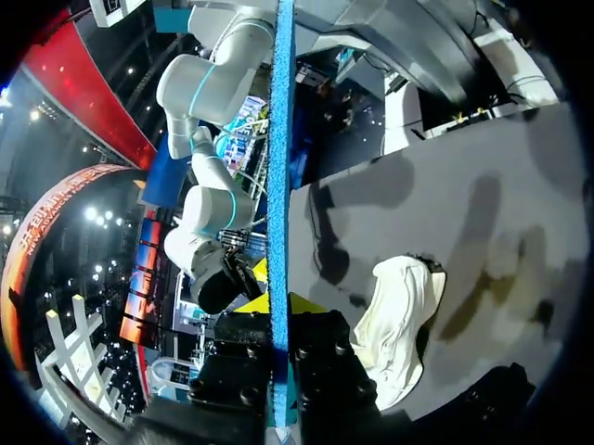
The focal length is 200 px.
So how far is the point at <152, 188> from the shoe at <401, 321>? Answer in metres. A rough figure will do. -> 2.49 metres
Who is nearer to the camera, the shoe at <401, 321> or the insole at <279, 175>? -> the insole
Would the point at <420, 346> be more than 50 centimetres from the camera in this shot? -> no
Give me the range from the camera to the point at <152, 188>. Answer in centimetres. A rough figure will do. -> 188 centimetres
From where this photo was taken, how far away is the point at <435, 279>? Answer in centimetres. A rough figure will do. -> 23 centimetres
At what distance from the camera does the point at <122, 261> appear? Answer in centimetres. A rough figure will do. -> 438 centimetres
